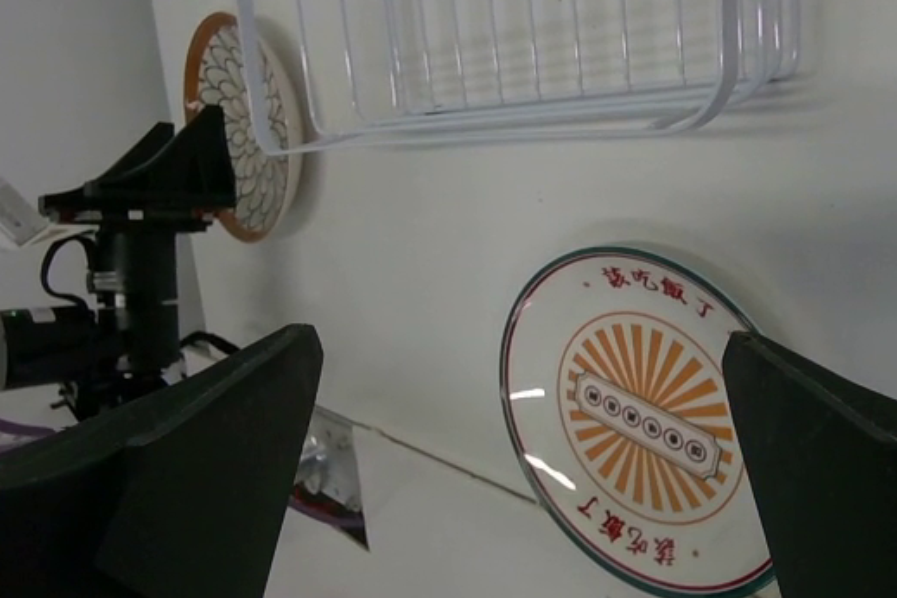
Query: If this picture were projected onto a screen, which side would the plate @ x=614, y=400 be on for the audience in front: left or right?
Result: right
Query: To push the plate @ x=614, y=400 off the farther of the photo's left and right edges, which side of it do I poke, left or right?
Result: right
